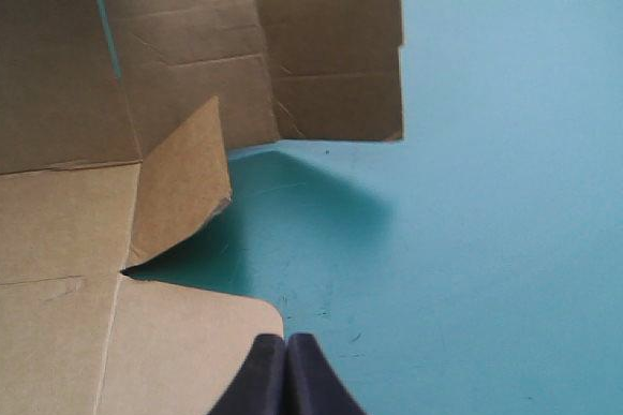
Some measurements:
<question>how far left-right is the brown cut-board box at pixel column 76, row 171 relative to the hand</question>
<answer>Left by 148 millimetres.</answer>
<question>Would moving the gripper 200 millimetres in its pointing direction leave it still before the brown cut-board box at pixel column 76, row 171?</question>
<answer>Yes.</answer>
